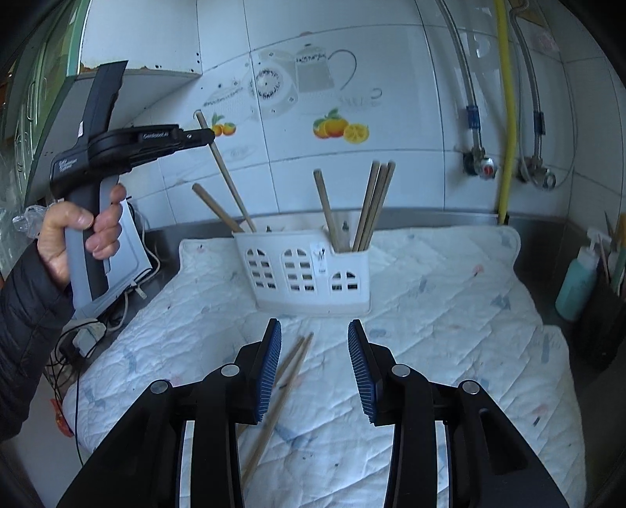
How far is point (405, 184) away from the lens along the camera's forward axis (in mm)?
397

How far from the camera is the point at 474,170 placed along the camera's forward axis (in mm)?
327

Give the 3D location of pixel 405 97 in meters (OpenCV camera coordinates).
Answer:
(0.159, -0.287, 0.313)

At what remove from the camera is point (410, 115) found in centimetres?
32.9

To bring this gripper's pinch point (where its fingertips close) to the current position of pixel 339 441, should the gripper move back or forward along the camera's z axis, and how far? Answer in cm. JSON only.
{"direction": "forward", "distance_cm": 6.4}

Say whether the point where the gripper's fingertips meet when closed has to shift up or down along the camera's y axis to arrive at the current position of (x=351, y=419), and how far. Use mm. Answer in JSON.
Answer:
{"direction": "down", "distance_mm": 125}

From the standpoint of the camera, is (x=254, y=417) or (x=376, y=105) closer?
(x=254, y=417)

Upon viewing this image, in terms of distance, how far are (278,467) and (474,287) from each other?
0.402 m

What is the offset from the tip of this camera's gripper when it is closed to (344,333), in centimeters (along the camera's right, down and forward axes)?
(4.4, 5.9, 19.9)

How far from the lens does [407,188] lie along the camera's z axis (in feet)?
1.311

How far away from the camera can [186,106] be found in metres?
0.409

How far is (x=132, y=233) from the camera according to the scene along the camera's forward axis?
53.8cm

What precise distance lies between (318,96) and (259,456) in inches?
20.82

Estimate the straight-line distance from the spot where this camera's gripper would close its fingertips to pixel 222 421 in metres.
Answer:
0.080

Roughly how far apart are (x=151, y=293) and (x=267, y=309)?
371 millimetres

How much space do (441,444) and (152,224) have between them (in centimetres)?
84.3

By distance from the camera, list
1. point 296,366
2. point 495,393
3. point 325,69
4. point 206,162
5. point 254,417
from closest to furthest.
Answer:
point 254,417 → point 495,393 → point 296,366 → point 325,69 → point 206,162

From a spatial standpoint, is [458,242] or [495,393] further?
[458,242]

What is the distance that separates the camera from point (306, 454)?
0.604ft

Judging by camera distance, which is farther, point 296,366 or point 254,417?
point 296,366

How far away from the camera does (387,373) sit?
0.078 metres

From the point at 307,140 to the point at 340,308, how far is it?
0.305m

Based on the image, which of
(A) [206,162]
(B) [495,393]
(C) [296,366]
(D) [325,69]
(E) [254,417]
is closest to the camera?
(E) [254,417]

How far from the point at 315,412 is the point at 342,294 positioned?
0.559 feet

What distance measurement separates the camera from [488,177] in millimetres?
279

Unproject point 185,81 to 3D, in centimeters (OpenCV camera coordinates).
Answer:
(-28.2, -41.1, 35.9)

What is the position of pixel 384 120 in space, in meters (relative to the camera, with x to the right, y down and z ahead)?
(0.123, -0.251, 0.347)
